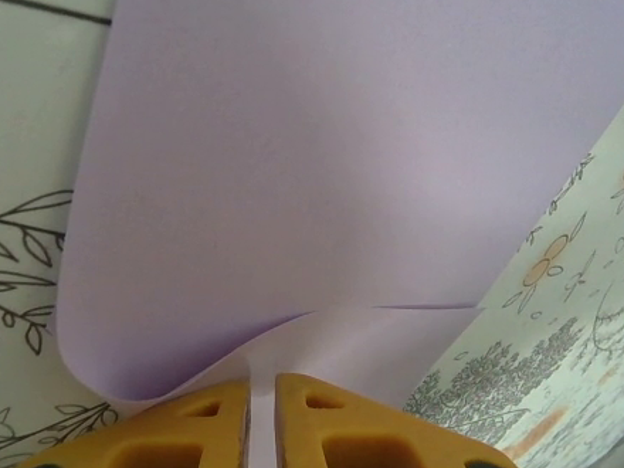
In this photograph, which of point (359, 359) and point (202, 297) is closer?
point (202, 297)

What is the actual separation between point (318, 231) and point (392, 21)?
0.030 m

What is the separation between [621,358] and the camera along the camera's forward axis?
31.3 centimetres

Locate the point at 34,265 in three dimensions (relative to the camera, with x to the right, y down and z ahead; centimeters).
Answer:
(-2.8, 0.3, 5.4)

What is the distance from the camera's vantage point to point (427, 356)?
0.138 m

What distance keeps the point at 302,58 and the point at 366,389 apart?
0.086 meters

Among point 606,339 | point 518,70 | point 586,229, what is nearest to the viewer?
point 518,70

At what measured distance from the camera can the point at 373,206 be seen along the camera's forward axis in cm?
8.5

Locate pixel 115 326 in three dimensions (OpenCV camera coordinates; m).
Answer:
(-0.024, 0.011, 0.067)

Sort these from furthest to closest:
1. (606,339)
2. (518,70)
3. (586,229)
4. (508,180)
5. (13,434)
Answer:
1. (606,339)
2. (586,229)
3. (508,180)
4. (518,70)
5. (13,434)

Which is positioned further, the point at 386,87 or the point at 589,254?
the point at 589,254

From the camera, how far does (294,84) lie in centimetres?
6.2

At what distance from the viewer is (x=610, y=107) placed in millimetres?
116

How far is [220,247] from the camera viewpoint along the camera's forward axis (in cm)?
7.0

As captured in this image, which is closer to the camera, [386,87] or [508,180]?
[386,87]

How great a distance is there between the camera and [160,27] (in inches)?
1.88

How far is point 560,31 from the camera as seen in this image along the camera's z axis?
0.291ft

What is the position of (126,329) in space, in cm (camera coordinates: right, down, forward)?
(-2.3, 1.2, 6.8)

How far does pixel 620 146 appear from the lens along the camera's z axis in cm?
13.2

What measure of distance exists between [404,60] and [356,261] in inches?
1.32

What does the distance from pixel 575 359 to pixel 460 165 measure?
0.182m

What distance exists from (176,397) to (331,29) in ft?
0.183

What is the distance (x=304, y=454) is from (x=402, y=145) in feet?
0.141
